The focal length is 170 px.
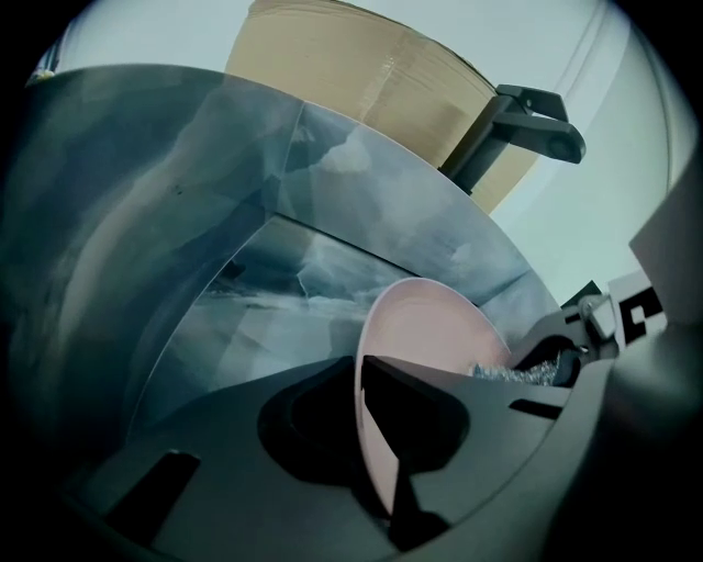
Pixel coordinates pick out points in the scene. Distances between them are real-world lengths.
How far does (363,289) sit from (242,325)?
118 mm

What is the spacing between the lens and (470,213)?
167 millimetres

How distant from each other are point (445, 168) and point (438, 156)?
0.067 metres

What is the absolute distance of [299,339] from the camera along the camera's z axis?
0.365ft

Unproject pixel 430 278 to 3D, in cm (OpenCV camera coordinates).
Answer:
(12.0, -0.2, 24.7)

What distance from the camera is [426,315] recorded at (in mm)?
158

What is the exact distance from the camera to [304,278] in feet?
0.486

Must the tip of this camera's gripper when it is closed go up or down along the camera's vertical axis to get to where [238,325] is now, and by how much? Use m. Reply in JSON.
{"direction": "up", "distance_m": 0.023}

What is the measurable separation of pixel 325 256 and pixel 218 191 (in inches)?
4.74

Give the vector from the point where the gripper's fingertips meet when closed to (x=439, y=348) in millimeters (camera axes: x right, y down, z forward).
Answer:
(83, 20, 46)

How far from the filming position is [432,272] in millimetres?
239

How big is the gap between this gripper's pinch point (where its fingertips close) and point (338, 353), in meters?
0.021

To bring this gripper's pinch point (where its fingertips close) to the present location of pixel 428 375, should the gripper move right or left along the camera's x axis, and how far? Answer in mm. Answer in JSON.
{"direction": "right", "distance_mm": 29}

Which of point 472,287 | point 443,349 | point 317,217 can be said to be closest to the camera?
point 443,349

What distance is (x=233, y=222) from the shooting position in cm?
10.6

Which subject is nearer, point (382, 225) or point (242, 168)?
point (242, 168)

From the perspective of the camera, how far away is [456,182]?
0.188 metres

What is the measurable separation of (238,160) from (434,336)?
219mm

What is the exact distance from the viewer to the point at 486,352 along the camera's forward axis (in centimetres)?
16.2

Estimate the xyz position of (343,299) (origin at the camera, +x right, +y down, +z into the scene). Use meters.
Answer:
(-0.010, 0.019, 0.154)

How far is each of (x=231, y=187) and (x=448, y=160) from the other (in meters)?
0.269

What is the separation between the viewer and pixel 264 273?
129 mm

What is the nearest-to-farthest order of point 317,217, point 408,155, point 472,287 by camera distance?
point 408,155, point 317,217, point 472,287

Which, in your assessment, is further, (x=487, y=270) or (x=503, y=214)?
(x=503, y=214)

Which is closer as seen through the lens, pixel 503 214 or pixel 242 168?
pixel 242 168

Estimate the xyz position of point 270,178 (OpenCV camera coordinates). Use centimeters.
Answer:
(-7.8, -9.5, 13.2)
